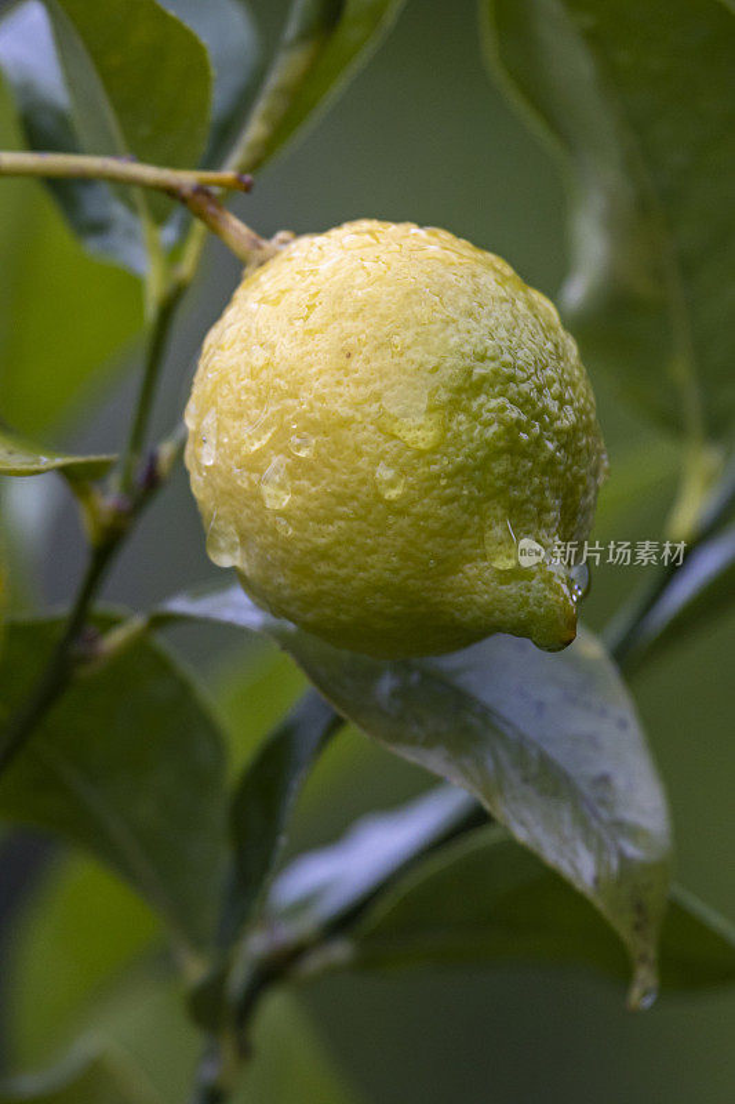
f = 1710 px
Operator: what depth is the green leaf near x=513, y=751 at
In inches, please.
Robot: It's about 12.1 in away.
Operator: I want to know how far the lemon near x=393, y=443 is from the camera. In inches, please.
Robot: The camera is 10.2 in from the lemon near x=393, y=443.
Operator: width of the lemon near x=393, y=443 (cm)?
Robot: Something like 6.5 cm.
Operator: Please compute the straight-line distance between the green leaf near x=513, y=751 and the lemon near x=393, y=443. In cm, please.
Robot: Around 7.5 cm, point to point.
